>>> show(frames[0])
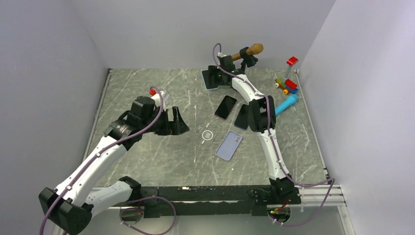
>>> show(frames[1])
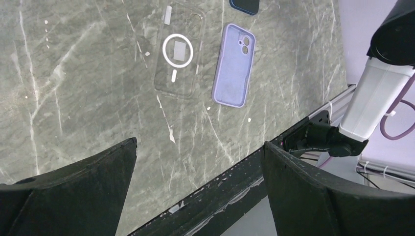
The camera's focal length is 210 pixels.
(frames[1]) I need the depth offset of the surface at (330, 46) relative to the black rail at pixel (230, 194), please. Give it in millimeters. 154 millimetres
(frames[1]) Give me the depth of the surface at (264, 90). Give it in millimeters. 469 millimetres
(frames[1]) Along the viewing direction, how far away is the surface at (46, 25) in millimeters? 259 millimetres
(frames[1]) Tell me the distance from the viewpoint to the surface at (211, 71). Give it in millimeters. 392 millimetres
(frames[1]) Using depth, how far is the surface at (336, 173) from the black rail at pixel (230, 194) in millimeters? 427 millimetres
